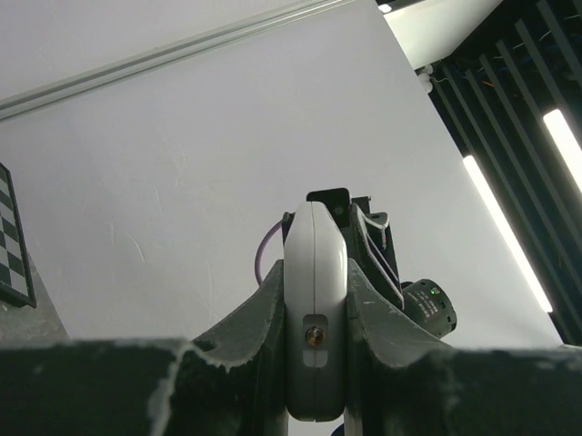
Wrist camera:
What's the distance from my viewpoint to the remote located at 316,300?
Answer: About 9.8cm.
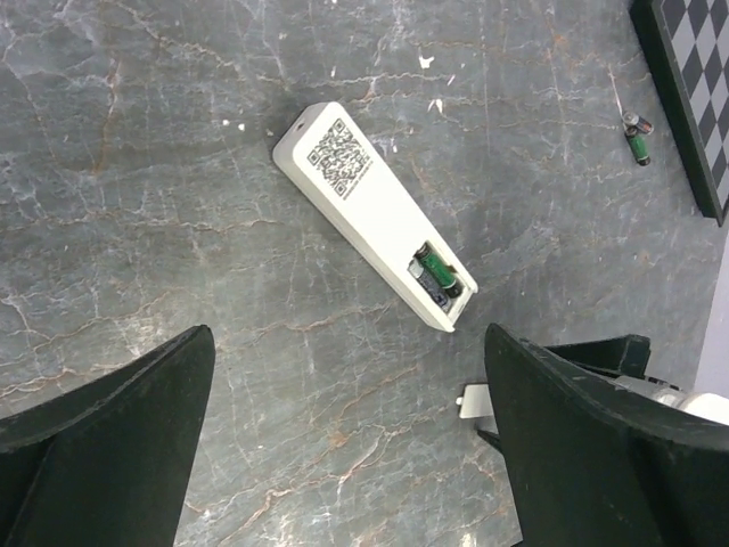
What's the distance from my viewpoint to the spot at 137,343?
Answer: About 19.8cm.
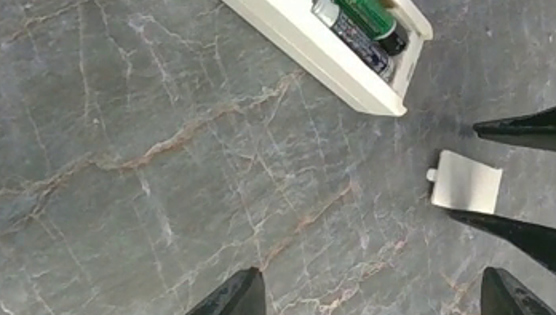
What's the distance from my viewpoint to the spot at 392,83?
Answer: About 22.5cm.
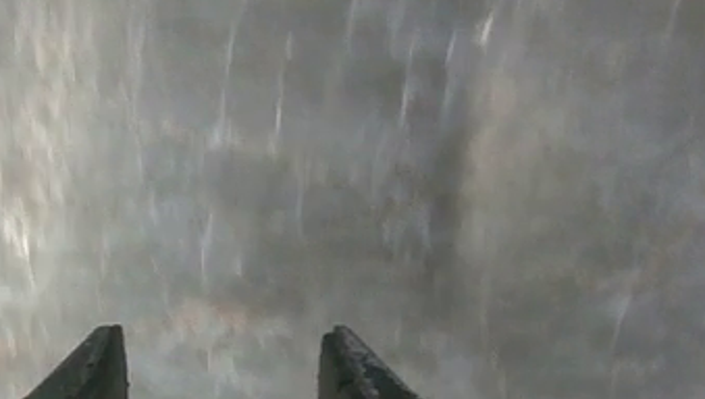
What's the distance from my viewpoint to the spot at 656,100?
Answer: About 18.0cm.
